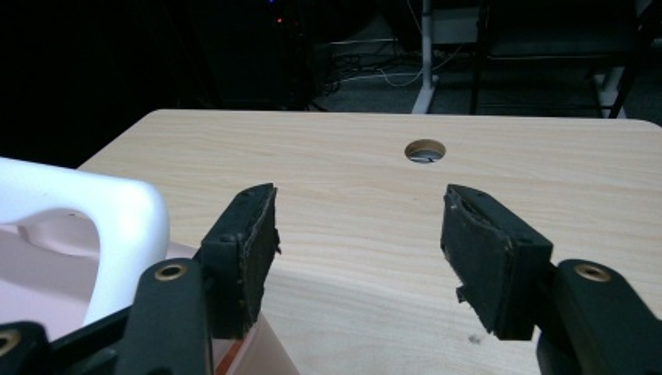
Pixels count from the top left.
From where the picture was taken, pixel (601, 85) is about 1.44 metres away.
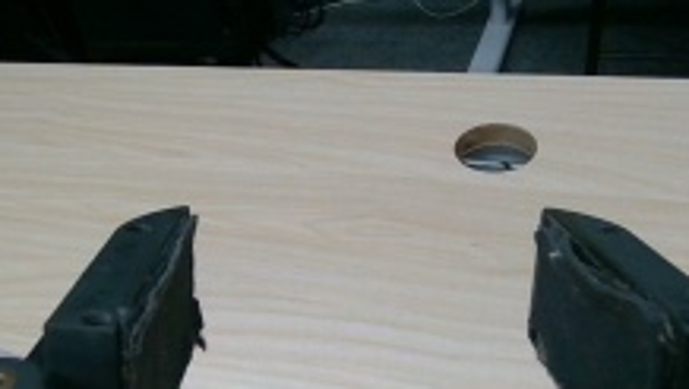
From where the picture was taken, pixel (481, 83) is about 0.49 metres away.
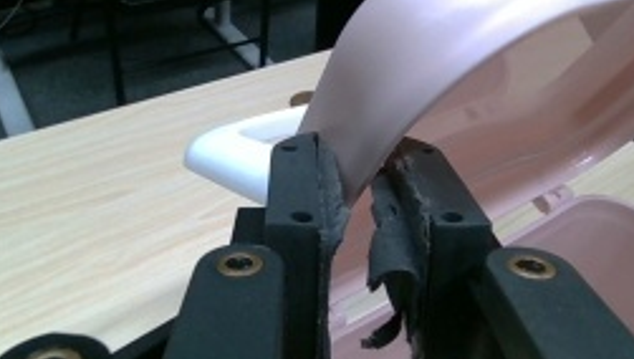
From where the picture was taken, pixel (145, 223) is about 0.41 metres away.
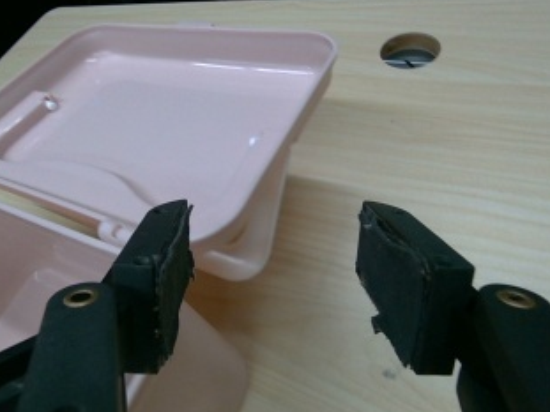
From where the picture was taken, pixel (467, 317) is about 0.07 metres away.
